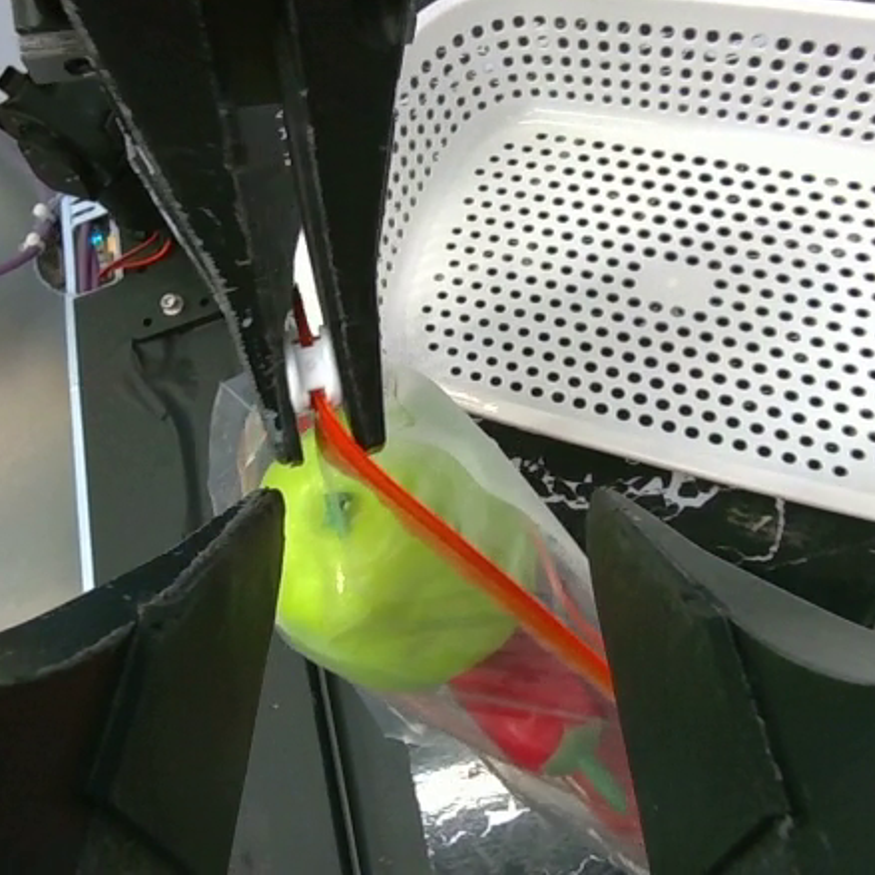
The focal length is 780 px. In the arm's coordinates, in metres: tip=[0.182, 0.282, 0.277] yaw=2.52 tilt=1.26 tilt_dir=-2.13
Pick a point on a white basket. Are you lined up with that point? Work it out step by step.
White basket: at (738, 238)
Spot straight below the gripper: (436, 510)
Error right in the picture ≈ 0.118 m
Error up in the picture ≈ 0.206 m
Picture right, in the arm's axes = (cos(yaw), sin(yaw)) = (cos(2.52), sin(2.52)) = (-0.813, 0.582)
Picture up, in the arm's axes = (-sin(yaw), cos(yaw)) = (-0.582, -0.813)
Move = error right · picture right + error up · picture up = 0.118 · (-0.813, 0.582) + 0.206 · (-0.582, -0.813) = (-0.216, -0.099) m
Goal = tip + move = (0.182, 0.282) + (-0.216, -0.099) = (-0.034, 0.183) m
Distance to move = √((-0.216)² + (-0.099)²) = 0.238 m
Lined up (within 0.02 m)? 0.238 ≥ 0.02, so no
